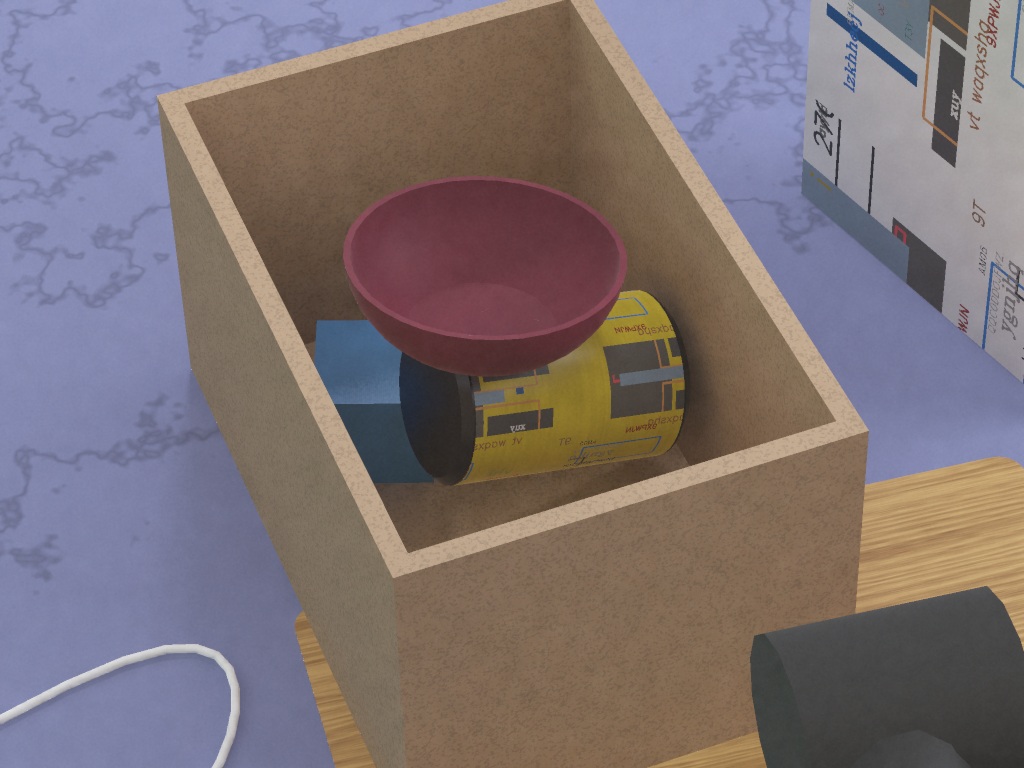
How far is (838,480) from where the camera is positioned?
1408mm

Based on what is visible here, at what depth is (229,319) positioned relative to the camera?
1527 millimetres

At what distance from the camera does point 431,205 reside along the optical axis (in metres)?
1.527

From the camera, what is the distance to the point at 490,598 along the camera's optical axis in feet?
4.517

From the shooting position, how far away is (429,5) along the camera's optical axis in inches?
72.57

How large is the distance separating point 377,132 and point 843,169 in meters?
0.241

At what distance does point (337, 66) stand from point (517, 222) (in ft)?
0.355

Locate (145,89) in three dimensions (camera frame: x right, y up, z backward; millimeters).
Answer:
(-187, 150, -1802)

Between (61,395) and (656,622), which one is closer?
(656,622)

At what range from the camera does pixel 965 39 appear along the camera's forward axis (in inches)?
61.23

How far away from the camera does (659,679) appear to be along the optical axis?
1.454 metres

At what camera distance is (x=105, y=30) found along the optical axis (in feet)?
6.020

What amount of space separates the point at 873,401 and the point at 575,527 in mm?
312

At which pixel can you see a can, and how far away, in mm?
(555, 403), 1512 mm

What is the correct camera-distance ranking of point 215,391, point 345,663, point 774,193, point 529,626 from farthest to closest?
point 774,193, point 215,391, point 345,663, point 529,626

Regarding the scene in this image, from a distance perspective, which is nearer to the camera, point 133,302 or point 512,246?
point 512,246

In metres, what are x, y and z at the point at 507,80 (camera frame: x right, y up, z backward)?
(-0.002, 0.137, -1.600)

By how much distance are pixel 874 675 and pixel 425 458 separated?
0.500 meters
